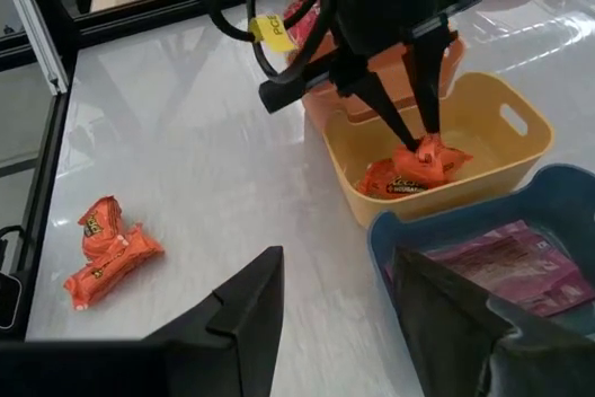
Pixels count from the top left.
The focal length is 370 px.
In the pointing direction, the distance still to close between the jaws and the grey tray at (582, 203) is 129 mm.
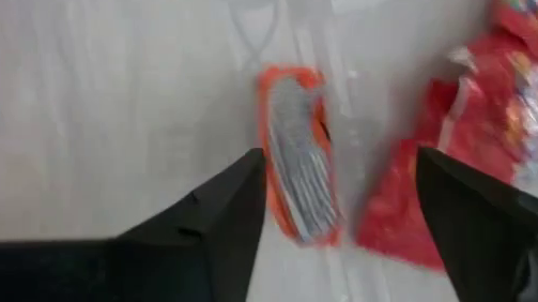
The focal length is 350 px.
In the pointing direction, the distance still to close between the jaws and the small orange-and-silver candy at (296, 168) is 24 mm.
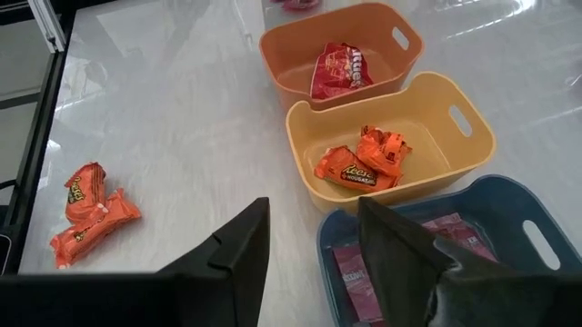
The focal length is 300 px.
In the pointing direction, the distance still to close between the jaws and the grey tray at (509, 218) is 95 mm.
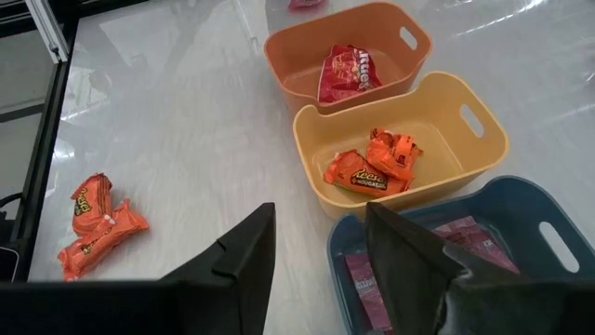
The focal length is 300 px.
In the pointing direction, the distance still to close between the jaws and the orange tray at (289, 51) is 269 mm.
